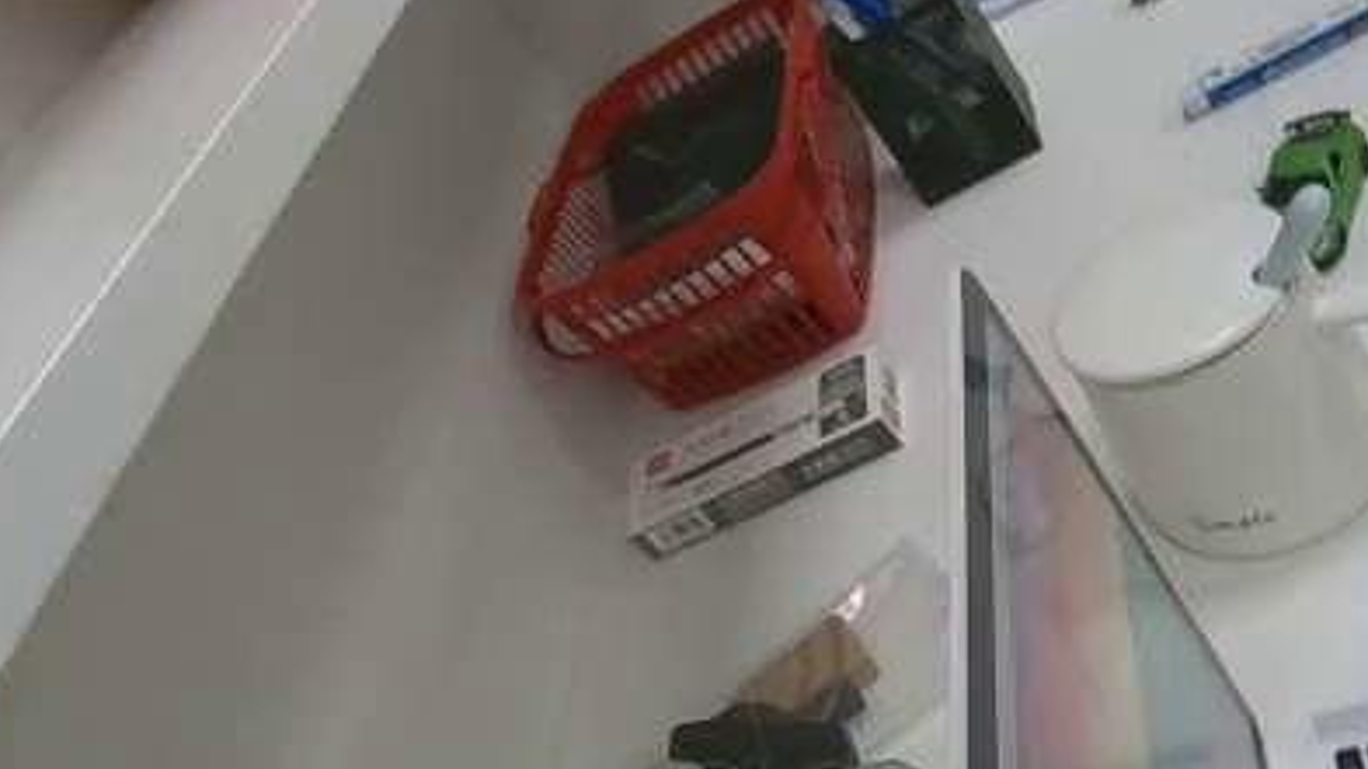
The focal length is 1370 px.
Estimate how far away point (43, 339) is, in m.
0.216
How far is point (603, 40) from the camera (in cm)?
87.5
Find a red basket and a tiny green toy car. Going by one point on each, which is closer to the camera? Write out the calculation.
Red basket: pixel (725, 304), depth: about 70.2 cm
Tiny green toy car: pixel (1321, 151), depth: about 57.0 cm
Comparison: 57.0 < 70.2
Closer to the camera: tiny green toy car
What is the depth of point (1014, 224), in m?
0.711
